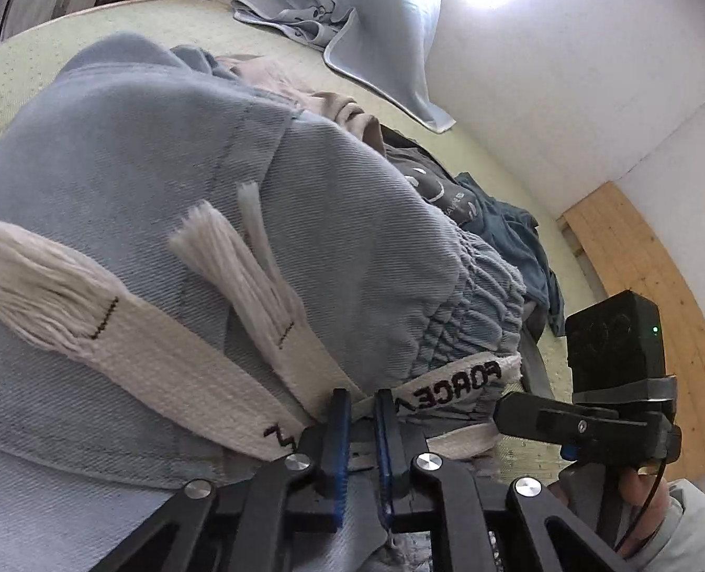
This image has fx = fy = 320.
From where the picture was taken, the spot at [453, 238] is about 12.5cm away.
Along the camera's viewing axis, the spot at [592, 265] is 126.6cm out.
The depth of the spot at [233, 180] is 9.4cm.
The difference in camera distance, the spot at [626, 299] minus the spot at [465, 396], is 3.2cm.
